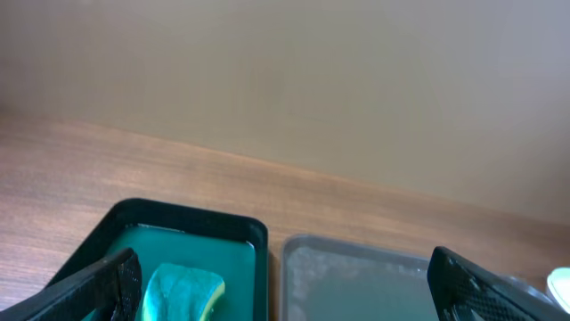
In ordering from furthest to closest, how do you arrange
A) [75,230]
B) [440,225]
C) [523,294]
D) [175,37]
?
1. [440,225]
2. [175,37]
3. [75,230]
4. [523,294]

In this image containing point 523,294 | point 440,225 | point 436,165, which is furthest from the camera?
point 436,165

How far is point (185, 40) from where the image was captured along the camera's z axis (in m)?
0.530

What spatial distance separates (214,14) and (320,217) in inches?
15.87

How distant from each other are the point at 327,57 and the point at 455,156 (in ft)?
1.207

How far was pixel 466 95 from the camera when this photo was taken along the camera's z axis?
0.585 metres

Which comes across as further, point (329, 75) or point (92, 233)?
point (329, 75)

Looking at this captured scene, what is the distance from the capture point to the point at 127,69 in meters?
0.550

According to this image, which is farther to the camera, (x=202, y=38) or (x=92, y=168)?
(x=202, y=38)

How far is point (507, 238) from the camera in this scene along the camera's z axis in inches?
23.43

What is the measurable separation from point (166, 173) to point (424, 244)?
0.465 m

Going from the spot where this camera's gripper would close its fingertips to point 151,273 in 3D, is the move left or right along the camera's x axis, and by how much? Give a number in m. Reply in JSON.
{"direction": "left", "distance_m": 0.143}

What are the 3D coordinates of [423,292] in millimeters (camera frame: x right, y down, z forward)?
(187, 177, 388)

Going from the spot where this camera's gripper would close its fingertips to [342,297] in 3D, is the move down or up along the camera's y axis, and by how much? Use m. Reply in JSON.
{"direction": "down", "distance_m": 0.130}

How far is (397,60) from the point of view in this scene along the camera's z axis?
1.810ft

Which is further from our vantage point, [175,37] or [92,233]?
[175,37]

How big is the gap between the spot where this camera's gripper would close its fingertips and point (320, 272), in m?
0.305

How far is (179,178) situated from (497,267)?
0.568 meters

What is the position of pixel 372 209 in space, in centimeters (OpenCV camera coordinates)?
(17.0, 9.5, 56.2)

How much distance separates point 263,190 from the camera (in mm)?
529

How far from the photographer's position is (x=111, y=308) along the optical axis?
8.2 centimetres

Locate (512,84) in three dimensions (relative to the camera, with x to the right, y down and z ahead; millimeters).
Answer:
(458, -155, 576)

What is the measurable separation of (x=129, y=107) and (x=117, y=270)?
22.98 inches

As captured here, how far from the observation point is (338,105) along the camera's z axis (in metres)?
0.589

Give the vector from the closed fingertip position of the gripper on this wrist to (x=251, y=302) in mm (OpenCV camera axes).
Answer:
(-35, 117, 213)

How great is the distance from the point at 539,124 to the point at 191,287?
74.8cm

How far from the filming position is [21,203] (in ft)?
1.176
